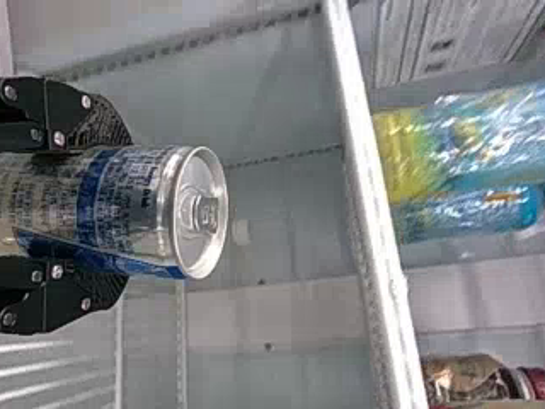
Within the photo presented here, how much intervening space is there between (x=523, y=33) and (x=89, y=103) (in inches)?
15.79

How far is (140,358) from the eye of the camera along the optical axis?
54.4 cm

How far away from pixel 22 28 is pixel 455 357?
0.48m

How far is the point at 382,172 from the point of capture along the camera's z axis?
0.24 m

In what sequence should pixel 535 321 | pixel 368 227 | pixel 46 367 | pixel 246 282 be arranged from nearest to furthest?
pixel 368 227 < pixel 46 367 < pixel 535 321 < pixel 246 282

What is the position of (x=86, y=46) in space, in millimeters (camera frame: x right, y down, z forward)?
(-167, -141, 319)

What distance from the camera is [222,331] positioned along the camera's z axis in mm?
551

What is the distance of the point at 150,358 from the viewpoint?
1.781 feet

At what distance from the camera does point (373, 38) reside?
0.35m

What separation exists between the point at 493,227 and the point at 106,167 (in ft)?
1.23

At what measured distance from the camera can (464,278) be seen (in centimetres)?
49.7

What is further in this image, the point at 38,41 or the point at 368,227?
the point at 38,41

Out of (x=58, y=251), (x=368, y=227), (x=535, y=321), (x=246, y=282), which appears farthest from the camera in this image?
(x=246, y=282)

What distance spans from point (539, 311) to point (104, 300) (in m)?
0.52

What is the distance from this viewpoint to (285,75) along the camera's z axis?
15.25 inches

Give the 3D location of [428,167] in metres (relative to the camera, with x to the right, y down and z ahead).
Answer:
(0.096, -0.023, 0.235)

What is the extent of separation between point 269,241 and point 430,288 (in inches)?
9.25

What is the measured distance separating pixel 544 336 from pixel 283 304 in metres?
0.32

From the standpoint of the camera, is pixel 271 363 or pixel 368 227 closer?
pixel 368 227

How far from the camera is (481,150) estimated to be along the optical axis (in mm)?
228

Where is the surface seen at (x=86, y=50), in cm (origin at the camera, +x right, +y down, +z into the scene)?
(-16.9, -14.0, 32.3)

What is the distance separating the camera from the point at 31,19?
0.943 feet

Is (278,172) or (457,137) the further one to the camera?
(278,172)
